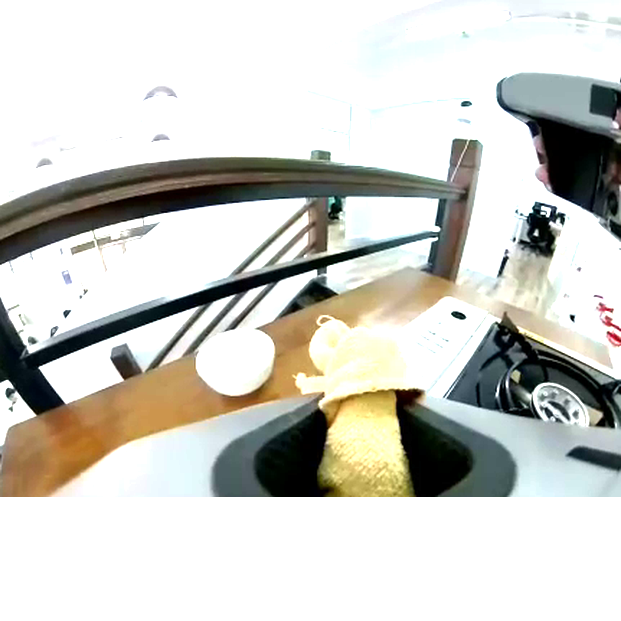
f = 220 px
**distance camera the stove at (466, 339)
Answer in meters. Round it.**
0.2 meters

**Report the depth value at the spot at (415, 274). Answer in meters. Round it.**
0.6 meters

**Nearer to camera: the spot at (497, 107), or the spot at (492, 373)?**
the spot at (492, 373)

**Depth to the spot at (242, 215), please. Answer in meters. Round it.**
1.9 meters

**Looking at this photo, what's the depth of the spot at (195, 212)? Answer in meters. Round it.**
1.7 meters

